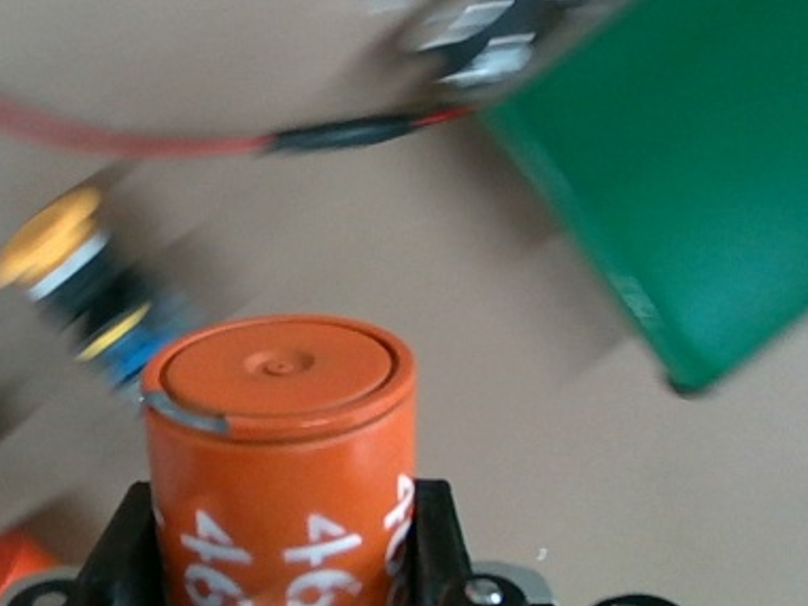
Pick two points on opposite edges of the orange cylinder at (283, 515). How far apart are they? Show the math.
Physical size ~ 4.0 cm
Edge pixels: (158, 515), (411, 515)
Size in pixels = 411 - 158 = 253 px
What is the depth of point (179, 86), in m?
0.298
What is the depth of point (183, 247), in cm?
32.2
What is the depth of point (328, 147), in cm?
31.6
